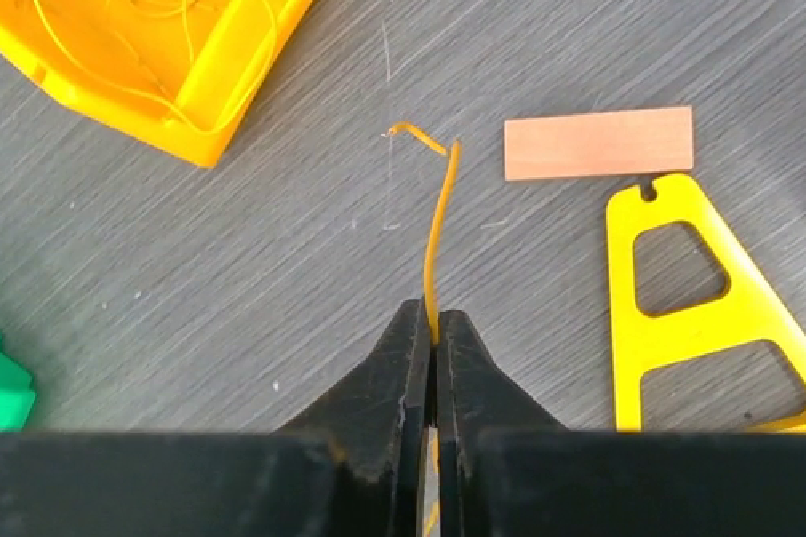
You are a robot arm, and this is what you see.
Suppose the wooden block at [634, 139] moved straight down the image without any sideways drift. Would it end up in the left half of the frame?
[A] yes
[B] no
[B]

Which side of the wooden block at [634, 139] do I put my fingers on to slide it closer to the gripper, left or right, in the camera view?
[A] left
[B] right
[B]

